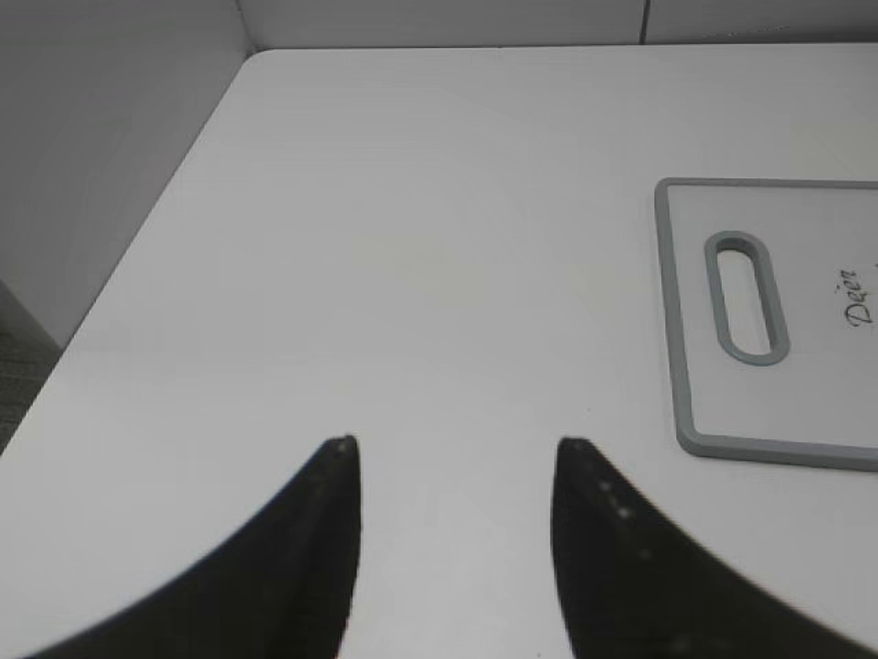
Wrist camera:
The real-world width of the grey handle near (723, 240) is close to 0.041 m.
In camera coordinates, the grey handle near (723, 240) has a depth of 0.460 m.
